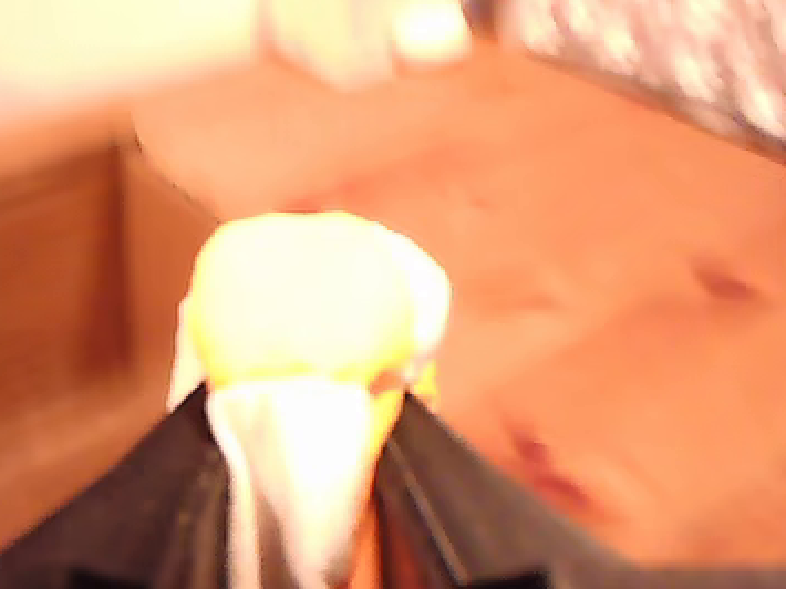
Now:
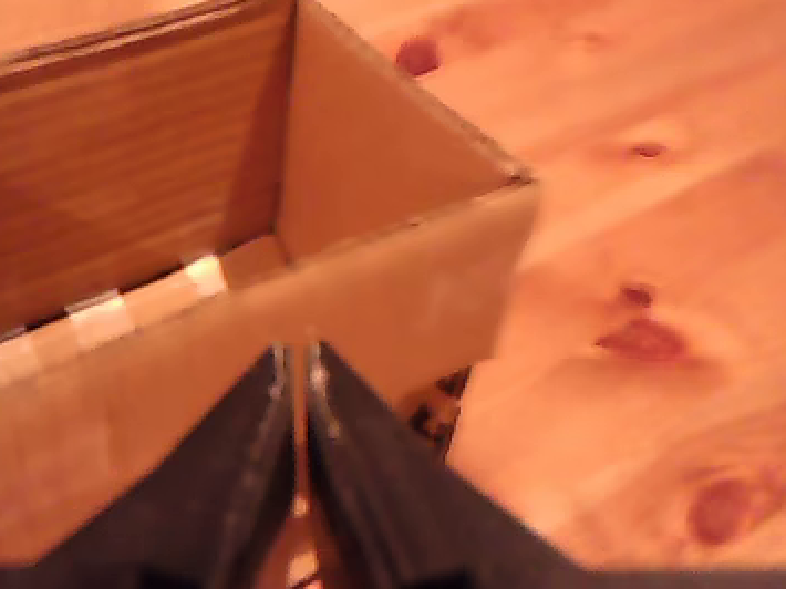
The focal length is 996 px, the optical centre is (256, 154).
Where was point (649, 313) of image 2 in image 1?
[553, 467]
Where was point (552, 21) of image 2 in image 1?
[439, 186]
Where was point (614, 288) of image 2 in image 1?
[516, 444]
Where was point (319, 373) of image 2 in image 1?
on the gripper
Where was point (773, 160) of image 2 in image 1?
[664, 304]
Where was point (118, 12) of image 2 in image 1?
hidden
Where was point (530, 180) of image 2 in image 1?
moved
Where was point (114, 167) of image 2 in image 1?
out of view
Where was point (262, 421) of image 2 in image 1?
on the gripper
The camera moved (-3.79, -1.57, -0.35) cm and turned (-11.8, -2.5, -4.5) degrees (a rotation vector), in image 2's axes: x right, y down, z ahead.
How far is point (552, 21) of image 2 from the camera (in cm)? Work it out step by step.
Match in image 1: (439, 186)
Lens distortion: small
Without the rotation = (439, 186) rotated by (11.8, 2.5, 4.5) degrees = (492, -5)
Shift in x = 492 - 552 = -60 px
Pixels from centre = 492 - 256 = 236 px
Depth = (focal length · move right - pixels from centre · move ahead) / shift = (996 · (-3.79) - 236 · (-0.35)) / (-60) = (-3774.84 - (-82.6)) / (-60) = -3692.24 / (-60) = 61.5 cm
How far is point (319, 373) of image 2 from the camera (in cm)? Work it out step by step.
Match in image 1: it moves with the camera, so can't triangulate
Depth ≈ 11.8 cm
